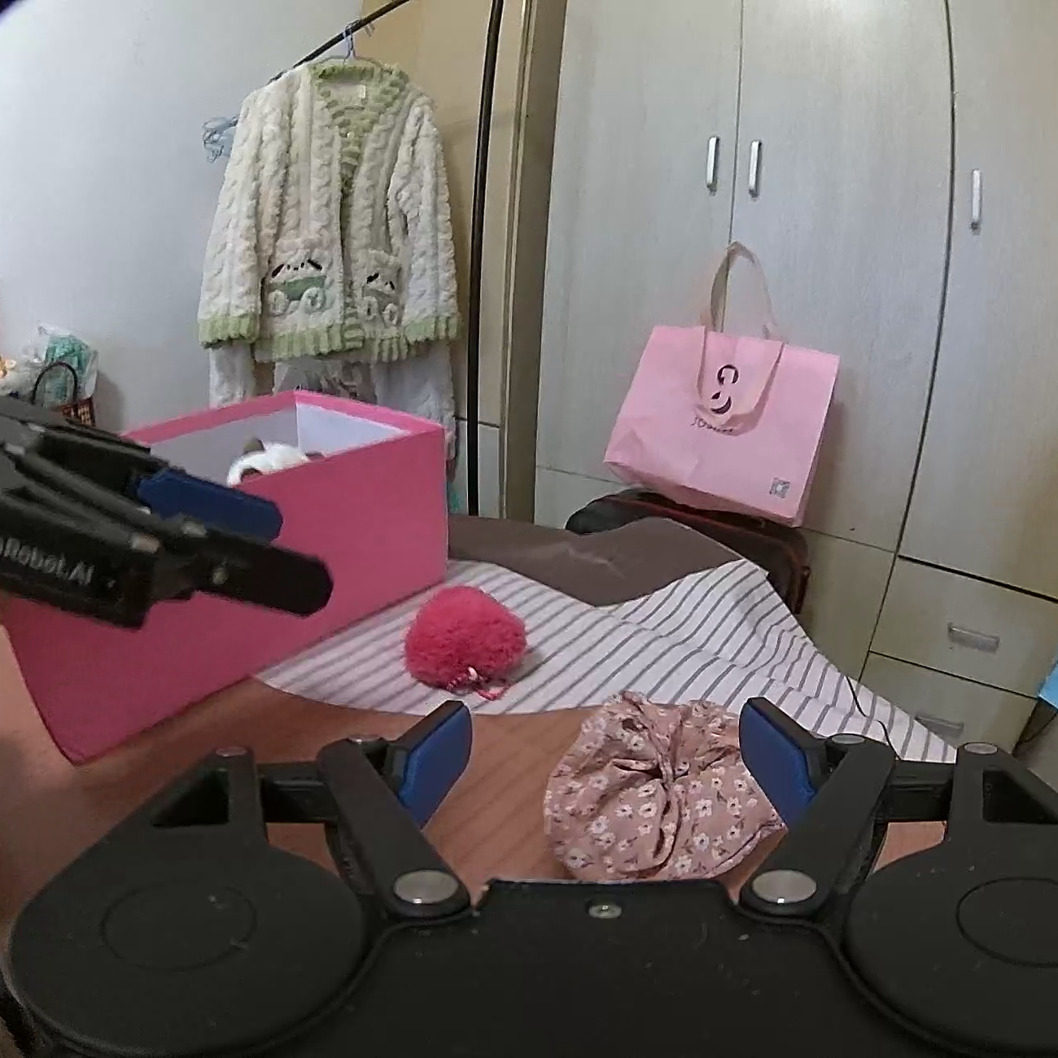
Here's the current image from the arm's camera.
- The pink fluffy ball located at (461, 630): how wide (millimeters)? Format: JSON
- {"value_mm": 56}
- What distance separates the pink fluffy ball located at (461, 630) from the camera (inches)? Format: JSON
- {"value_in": 11.6}
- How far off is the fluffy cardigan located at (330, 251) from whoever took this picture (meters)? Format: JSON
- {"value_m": 0.951}
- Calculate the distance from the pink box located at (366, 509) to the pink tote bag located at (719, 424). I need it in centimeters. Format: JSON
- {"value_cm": 63.2}
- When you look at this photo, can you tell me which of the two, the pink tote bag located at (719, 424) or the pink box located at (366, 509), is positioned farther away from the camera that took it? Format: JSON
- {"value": "pink tote bag"}
